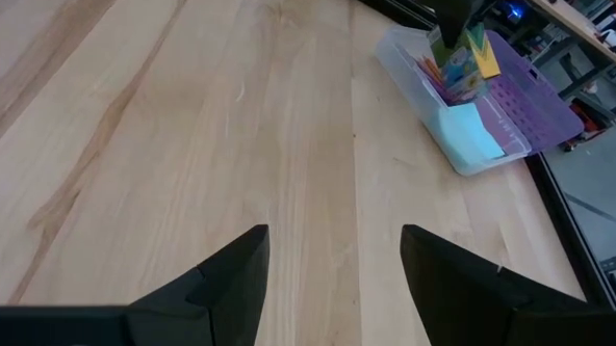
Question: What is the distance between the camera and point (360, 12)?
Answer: 50.2 centimeters

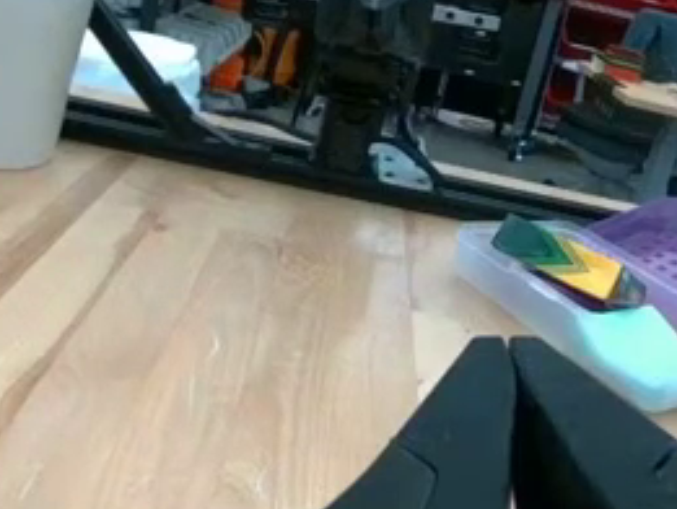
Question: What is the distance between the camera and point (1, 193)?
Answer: 61.3 centimeters

